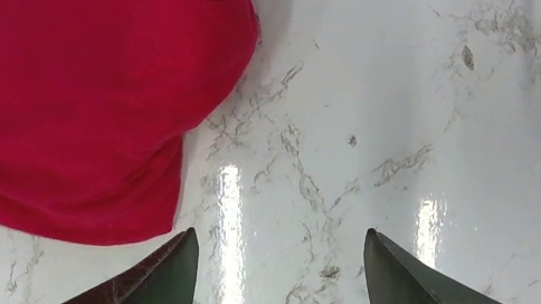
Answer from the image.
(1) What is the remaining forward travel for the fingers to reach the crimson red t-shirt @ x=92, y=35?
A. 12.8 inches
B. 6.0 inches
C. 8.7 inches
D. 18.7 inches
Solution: B. 6.0 inches
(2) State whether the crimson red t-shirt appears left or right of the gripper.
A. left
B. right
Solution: A. left
